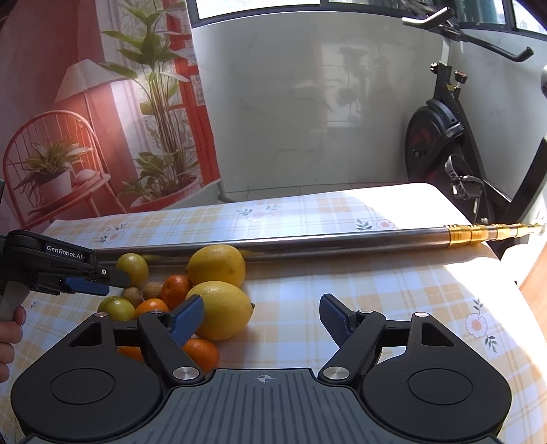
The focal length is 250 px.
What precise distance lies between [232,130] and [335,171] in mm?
616

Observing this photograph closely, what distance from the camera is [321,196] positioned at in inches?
16.77

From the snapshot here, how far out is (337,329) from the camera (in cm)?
10.4

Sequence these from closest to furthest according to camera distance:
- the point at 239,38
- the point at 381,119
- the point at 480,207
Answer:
the point at 480,207 < the point at 239,38 < the point at 381,119

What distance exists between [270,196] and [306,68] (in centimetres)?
73.1

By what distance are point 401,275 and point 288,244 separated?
0.14 meters

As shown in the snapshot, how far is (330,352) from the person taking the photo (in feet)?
0.68

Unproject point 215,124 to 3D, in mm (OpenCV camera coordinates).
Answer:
(-253, -606, 1237)

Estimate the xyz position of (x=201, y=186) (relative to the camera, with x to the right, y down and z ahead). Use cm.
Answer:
(-29.2, -24.9, 116.7)

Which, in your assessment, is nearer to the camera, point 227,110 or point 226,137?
point 227,110

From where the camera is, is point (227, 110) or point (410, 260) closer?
point (410, 260)

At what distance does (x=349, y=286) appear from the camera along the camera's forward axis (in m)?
0.26

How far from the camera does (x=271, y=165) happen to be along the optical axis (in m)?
1.39

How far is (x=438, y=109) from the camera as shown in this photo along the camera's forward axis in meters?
0.75

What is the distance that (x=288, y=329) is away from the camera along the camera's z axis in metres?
0.24

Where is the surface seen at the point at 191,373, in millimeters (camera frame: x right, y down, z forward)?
(-19, 35, 58)

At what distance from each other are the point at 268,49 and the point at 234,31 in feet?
0.64

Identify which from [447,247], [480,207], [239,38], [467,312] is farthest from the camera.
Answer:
[239,38]

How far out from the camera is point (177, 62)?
2.713 ft

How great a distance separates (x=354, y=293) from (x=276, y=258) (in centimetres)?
10.0

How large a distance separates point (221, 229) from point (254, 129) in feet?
3.40

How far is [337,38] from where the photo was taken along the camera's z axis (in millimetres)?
915

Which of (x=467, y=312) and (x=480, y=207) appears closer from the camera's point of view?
(x=467, y=312)
